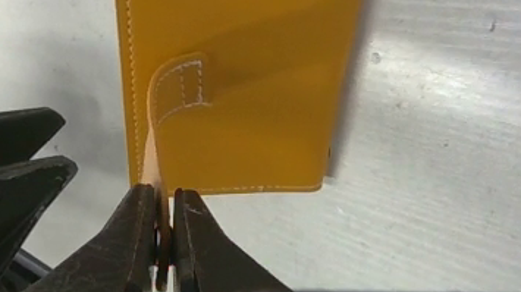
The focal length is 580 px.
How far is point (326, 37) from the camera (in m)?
0.184
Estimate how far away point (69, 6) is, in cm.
30.5
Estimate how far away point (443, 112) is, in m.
0.184
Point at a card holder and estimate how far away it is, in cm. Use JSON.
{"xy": [239, 5], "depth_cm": 17.6}
